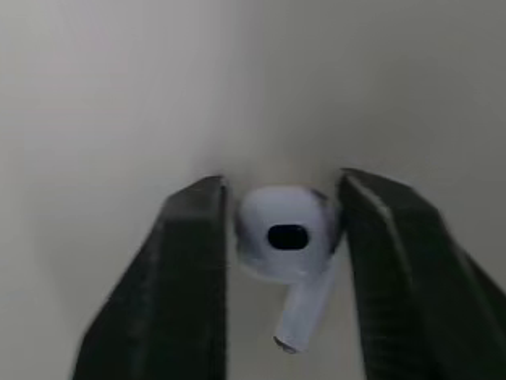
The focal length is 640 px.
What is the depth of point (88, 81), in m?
0.099
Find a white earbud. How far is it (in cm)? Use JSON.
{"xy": [286, 225], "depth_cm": 9.3}
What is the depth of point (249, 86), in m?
0.099
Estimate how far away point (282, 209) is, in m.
0.092
